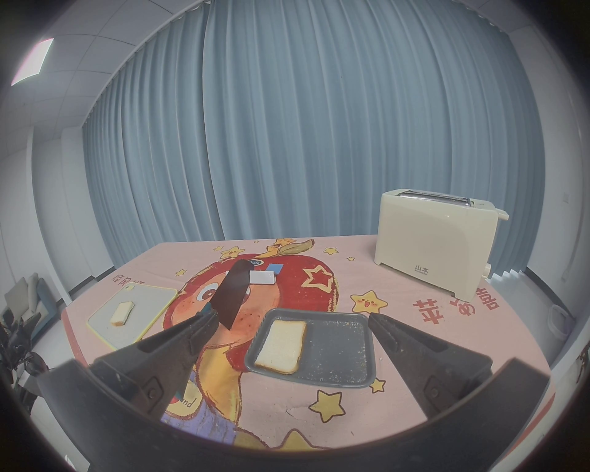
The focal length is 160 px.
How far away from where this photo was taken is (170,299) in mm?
289

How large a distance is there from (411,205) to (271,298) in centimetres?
30.6

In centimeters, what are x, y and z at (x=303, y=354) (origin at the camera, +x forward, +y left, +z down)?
(17.6, -1.1, 15.2)

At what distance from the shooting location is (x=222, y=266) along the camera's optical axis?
41.9 cm

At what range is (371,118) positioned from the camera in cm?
72.3

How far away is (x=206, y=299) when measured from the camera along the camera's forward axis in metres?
0.294

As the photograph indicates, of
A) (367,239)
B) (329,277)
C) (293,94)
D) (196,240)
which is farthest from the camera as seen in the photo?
(196,240)

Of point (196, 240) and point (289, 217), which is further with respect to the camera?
point (196, 240)

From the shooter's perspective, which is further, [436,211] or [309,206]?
[309,206]

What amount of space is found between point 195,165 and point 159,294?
1018 mm

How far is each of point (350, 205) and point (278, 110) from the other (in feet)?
2.433

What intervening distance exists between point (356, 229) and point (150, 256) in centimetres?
112.7

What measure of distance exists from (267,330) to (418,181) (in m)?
1.106

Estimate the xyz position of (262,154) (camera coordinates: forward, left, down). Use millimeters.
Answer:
(933, 206, -520)

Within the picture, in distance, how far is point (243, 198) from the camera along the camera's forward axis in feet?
3.391

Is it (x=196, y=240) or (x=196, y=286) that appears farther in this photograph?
(x=196, y=240)

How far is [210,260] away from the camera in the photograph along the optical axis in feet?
1.507

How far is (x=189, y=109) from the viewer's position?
820 millimetres

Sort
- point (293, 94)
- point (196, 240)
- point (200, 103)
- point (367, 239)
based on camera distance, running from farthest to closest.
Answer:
point (196, 240)
point (200, 103)
point (293, 94)
point (367, 239)

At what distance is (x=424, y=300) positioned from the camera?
217 mm

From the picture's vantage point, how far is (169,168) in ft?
3.397

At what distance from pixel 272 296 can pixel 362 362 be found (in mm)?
189

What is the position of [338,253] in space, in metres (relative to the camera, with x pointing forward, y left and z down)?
(0.414, -0.115, 0.046)
